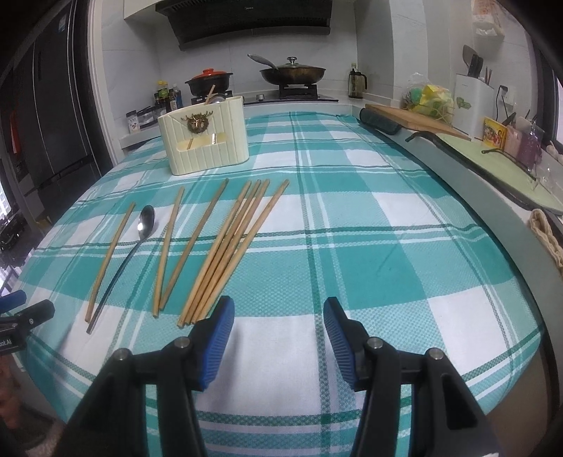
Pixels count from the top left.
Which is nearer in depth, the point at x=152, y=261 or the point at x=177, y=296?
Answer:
Should be the point at x=177, y=296.
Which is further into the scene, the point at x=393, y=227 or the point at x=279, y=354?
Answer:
The point at x=393, y=227.
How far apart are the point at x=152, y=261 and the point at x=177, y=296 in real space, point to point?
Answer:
Around 63 millimetres.
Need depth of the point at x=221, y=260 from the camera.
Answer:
I'd say 194 millimetres.
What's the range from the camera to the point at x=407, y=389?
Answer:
93 millimetres from the camera.
